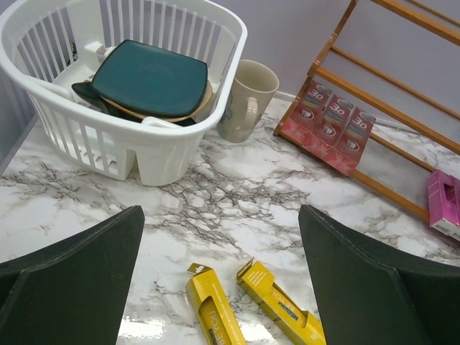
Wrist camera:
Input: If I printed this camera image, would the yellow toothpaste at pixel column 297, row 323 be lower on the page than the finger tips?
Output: yes
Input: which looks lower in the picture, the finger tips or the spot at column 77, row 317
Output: the spot at column 77, row 317
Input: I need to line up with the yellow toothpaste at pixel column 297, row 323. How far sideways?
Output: 3.7 in right
